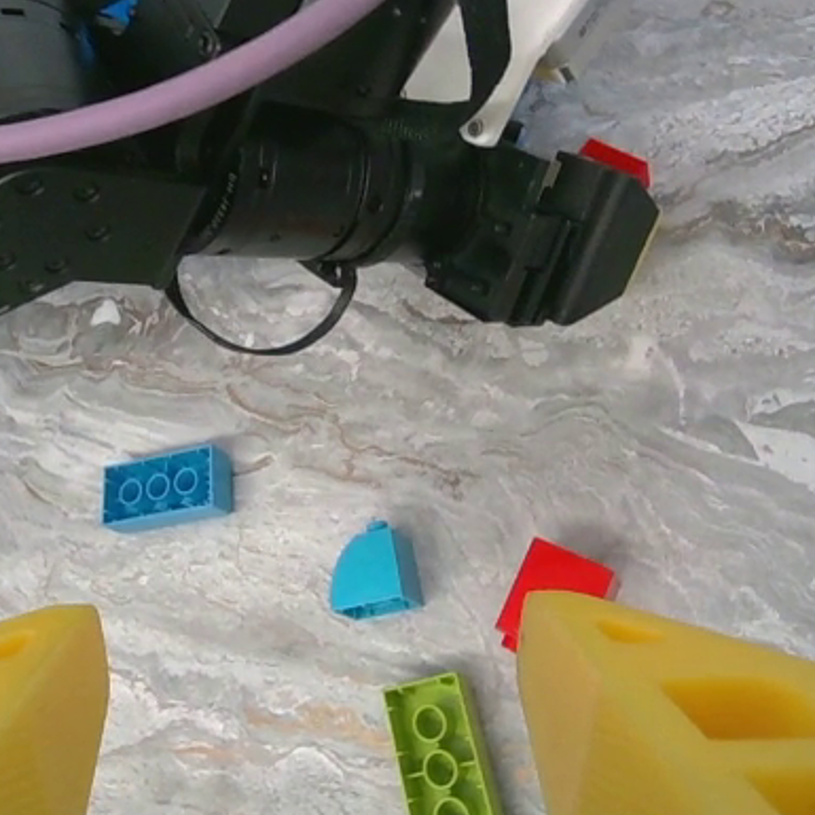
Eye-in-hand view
If I wanted my jaws lined up with the blue brick seen at 168,487, how far would I slide sideways? (Unit: mm) -> left by 66 millimeters
In the wrist-mounted camera's frame, is an up or a down shift needed to point at the green brick seen at 443,756? -> down
With respect to the gripper, is the red brick seen at 555,572 located on the left or on the right? -> right
What depth would a depth sensor at the camera report for the blue brick seen at 168,487? (Unit: mm) -> 407 millimeters
if the hand moves 60 millimeters straight ahead, does it still fall short of the green brick seen at 443,756
Write 1 for yes and 0 for no. -> 1
What is the projected distance from the fingertips to the red brick seen at 555,572 along the approach direction? (Unit: mm) -> 170 millimeters
